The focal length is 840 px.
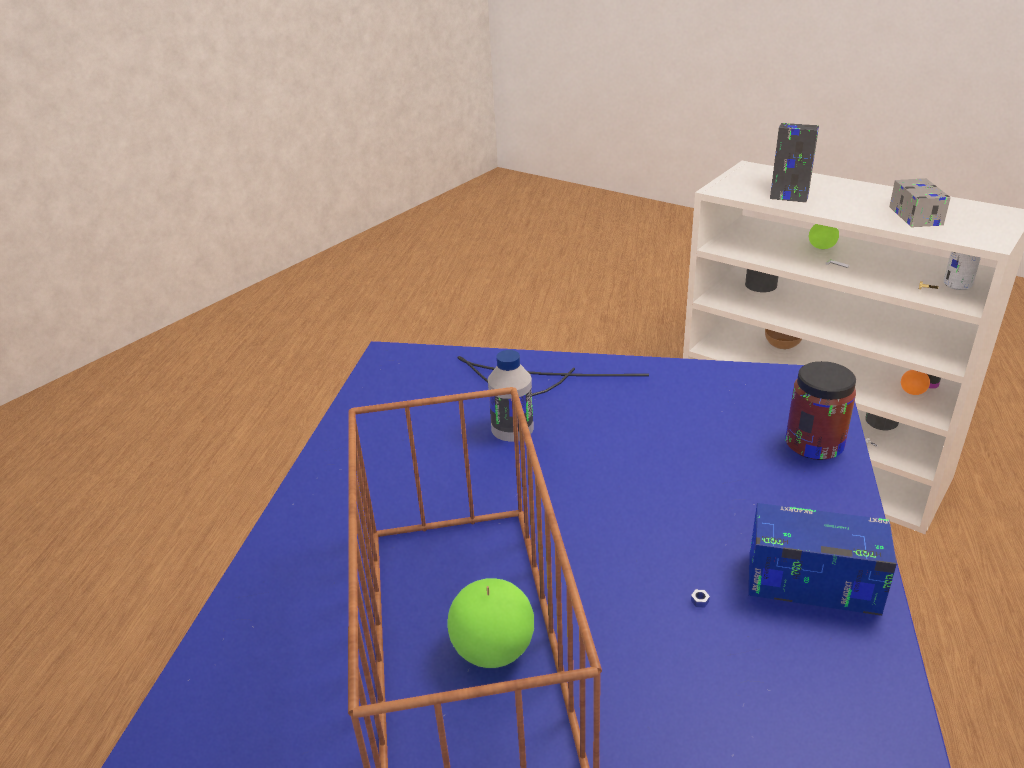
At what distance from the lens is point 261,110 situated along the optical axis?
3.475 metres

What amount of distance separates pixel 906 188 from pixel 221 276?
8.813ft

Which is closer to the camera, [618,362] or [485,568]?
[485,568]

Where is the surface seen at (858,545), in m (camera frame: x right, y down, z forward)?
(0.341, 0.159, 0.826)

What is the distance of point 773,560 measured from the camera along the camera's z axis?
841 mm

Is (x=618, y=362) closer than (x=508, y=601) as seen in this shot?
No

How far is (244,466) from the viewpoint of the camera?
2.627m

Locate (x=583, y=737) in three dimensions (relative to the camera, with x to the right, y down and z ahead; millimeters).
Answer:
(60, 297, 707)

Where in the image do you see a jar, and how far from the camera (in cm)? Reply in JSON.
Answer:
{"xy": [821, 410], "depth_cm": 100.7}

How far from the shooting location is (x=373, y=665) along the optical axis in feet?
2.468

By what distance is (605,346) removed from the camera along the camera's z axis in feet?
10.245

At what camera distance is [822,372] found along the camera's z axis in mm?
1024

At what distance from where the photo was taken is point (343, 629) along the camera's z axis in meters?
0.865

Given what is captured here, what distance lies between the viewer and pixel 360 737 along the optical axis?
58.7 centimetres

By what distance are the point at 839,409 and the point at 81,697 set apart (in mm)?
1806

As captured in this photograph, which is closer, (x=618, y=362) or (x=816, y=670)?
(x=816, y=670)

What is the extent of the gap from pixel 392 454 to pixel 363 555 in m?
0.312

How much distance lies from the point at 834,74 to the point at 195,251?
2734 millimetres
